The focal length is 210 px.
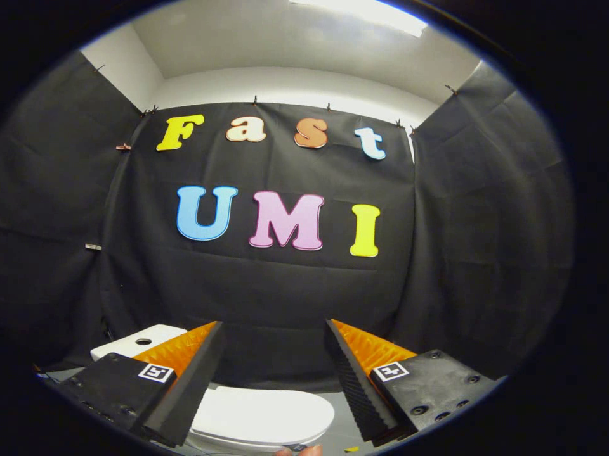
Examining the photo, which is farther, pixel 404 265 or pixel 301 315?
pixel 404 265

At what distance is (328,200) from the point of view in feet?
3.579

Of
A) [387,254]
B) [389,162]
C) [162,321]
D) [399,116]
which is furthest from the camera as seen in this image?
[399,116]

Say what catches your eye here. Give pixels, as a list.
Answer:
- white tank (137, 341)
- grey floor strip (342, 422)

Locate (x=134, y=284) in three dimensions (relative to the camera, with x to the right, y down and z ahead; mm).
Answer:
(-891, 338, 789)

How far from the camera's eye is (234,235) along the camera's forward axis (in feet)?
3.071

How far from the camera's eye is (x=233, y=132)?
110.1cm

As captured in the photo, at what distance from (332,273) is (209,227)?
65.0 cm

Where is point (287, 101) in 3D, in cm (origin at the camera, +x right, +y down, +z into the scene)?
(-8.6, -107.9, 127.0)

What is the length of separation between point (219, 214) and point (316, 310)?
717 millimetres

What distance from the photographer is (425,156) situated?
3.855ft

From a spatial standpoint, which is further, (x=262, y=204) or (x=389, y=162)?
(x=389, y=162)

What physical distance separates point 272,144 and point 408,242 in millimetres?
1049

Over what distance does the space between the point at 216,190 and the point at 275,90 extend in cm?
110.9

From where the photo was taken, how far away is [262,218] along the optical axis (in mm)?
987

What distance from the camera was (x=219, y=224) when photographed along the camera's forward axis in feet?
3.067

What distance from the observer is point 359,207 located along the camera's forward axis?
1.121 meters

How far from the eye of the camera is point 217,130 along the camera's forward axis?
108.8 centimetres
